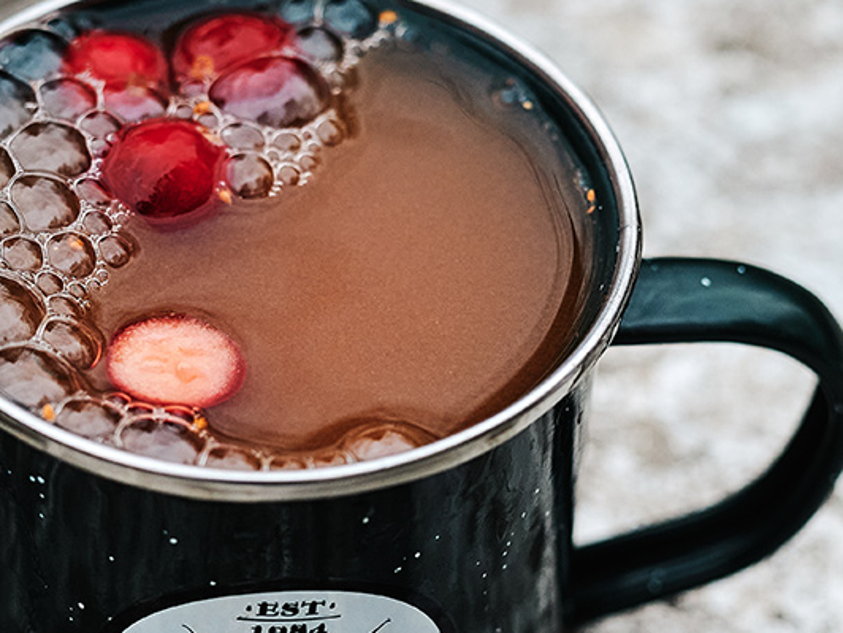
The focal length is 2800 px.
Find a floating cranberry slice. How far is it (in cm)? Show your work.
Pixel: (175, 360)
Edges: (106, 357), (241, 367)
Apparent span = sqrt((241 - 106)**2 + (367 - 357)**2) = 135 px
True span ~ 1.6 cm
Depth = focal length * true span / apparent span = 2800 * 1.6 / 135 = 33.2 cm
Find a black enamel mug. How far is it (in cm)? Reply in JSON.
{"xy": [311, 576], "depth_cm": 31.4}
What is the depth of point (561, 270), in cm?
33.7
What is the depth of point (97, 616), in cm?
32.3
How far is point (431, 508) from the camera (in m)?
0.314
